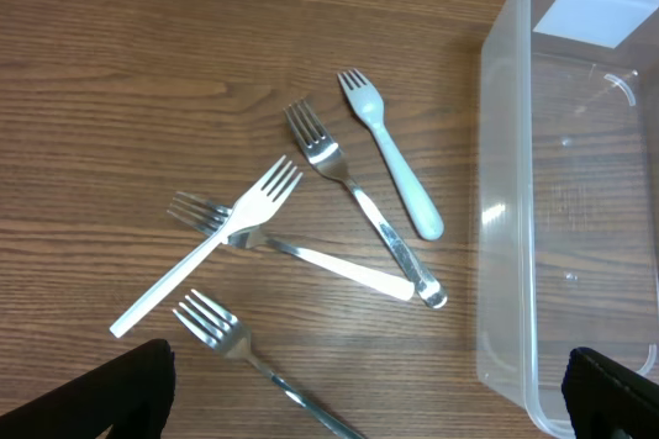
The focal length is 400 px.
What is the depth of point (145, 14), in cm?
32.8
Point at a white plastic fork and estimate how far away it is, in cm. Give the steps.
Location: (363, 95)
Edges: (350, 70), (438, 237)
Size in pixels = sqrt((438 - 350)^2 + (237 - 70)^2) = 189 px
Real size: about 15.8 cm
Depth = focal length * real size / size in pixels = 400 * 15.8 / 189 = 33.4 cm
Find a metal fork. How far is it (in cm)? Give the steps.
Location: (319, 147)
Edges: (289, 105), (436, 307)
Size in pixels = sqrt((436 - 289)^2 + (307 - 105)^2) = 250 px
Real size: about 19.9 cm
Depth = focal length * real size / size in pixels = 400 * 19.9 / 250 = 31.8 cm
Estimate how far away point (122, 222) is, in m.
0.288
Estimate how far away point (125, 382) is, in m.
0.077
